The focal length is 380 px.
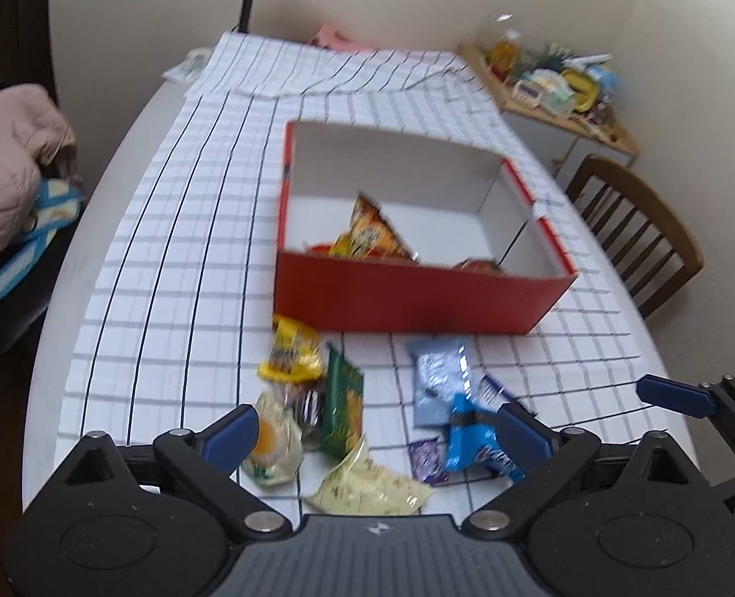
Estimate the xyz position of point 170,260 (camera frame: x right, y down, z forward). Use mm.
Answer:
(-210, -42, 369)

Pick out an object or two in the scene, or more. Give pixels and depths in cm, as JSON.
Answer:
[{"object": "orange packet", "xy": [369, 232], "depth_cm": 35.8}, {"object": "red box", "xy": [413, 303], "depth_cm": 33.2}]

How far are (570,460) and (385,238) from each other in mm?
297

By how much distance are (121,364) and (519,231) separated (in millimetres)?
446

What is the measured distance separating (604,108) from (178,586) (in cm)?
144.5

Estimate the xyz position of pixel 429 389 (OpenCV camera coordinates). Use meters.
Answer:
(0.055, 0.080, 0.329)

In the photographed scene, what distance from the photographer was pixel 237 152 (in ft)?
1.678

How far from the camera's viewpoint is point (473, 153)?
45.1 cm

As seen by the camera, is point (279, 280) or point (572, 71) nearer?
point (279, 280)

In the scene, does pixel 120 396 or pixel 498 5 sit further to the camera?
pixel 498 5

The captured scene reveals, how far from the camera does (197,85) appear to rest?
634 mm

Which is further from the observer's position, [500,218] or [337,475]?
[500,218]

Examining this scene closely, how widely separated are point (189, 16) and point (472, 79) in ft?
2.598

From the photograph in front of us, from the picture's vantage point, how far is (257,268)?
38.9 cm

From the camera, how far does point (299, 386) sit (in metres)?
0.299

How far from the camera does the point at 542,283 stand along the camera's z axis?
0.322 m

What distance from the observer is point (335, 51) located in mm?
869

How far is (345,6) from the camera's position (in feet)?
2.788
